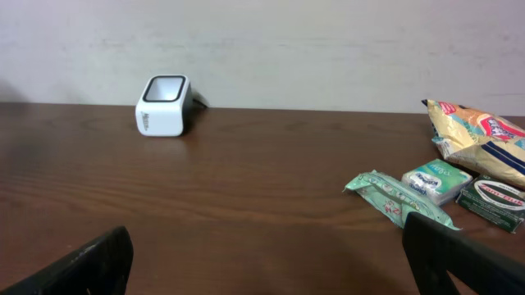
The arm's lateral step to align the jaws with the green packet near (397, 199) is 15.3 cm to the right.
In the gripper's forward direction, the gap from the tips to the green packet near (397, 199) measures 17.5 cm.
